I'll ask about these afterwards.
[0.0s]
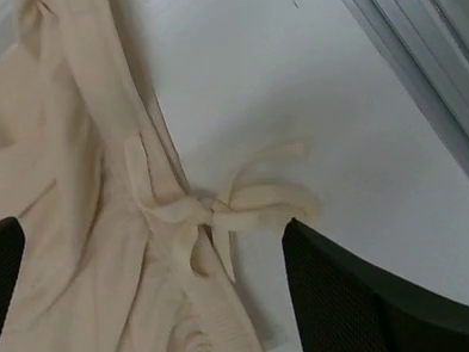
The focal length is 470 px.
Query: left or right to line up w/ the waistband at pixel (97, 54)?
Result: Left.
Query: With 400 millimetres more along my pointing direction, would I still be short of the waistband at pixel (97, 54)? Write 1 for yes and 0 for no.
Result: 0
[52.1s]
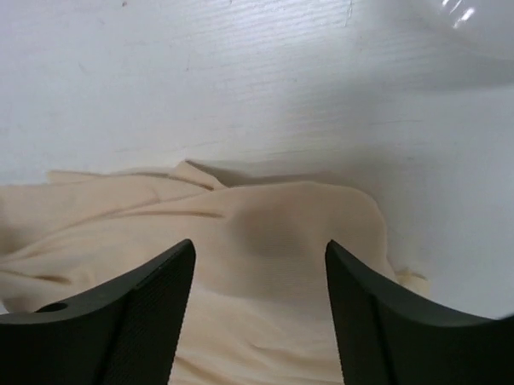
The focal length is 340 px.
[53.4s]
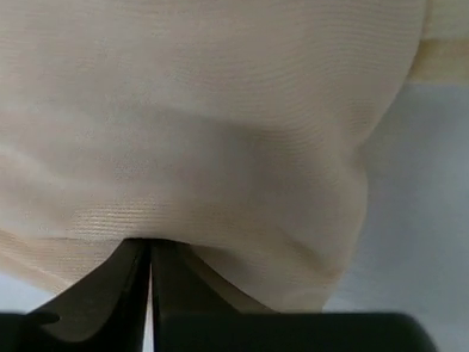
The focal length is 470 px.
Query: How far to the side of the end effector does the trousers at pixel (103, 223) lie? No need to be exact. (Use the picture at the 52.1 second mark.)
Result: 124 millimetres left.
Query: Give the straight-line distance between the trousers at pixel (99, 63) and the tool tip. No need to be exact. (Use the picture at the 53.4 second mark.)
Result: 59 millimetres.
